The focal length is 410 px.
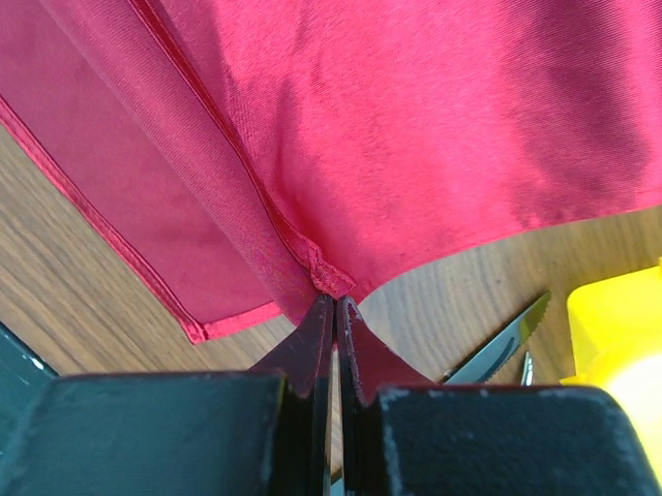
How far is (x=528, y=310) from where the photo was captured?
195 mm

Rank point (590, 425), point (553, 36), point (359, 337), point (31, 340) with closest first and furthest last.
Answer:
point (590, 425), point (359, 337), point (553, 36), point (31, 340)

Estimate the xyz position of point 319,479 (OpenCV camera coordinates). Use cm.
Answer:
(-0.4, 3.9, 7.0)

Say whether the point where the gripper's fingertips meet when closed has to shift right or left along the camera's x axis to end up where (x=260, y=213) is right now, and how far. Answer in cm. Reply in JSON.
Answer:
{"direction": "left", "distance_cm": 3.1}

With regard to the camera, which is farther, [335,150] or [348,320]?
[335,150]

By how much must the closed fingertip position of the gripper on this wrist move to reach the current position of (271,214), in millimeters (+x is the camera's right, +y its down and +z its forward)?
(-27, -35, 21)

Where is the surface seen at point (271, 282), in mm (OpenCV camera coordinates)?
(-27, 11, 164)

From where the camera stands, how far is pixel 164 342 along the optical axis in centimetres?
21.9

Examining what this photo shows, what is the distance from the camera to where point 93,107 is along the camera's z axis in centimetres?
15.9

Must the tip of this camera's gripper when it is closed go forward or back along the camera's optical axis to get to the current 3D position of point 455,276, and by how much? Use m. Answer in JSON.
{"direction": "forward", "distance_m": 0.041}

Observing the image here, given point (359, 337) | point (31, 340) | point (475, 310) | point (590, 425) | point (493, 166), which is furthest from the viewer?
point (31, 340)

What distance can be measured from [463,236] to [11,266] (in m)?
0.217

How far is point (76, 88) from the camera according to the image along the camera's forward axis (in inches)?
6.13

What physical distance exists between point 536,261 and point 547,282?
0.014 meters

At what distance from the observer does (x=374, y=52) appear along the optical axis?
0.473 ft

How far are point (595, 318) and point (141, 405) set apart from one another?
0.183 m

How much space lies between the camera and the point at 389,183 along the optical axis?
167 millimetres

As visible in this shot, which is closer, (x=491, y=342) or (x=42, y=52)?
(x=42, y=52)

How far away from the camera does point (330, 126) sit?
0.519 feet

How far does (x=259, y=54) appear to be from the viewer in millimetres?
147

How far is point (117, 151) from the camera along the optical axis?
168 millimetres

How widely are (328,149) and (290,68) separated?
1.28 inches

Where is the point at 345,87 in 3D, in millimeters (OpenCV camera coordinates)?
(2, -62, 151)

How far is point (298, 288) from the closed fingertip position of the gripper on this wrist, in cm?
2.1

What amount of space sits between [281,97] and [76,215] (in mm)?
110

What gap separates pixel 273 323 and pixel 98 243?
91mm

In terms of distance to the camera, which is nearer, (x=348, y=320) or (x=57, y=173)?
(x=348, y=320)
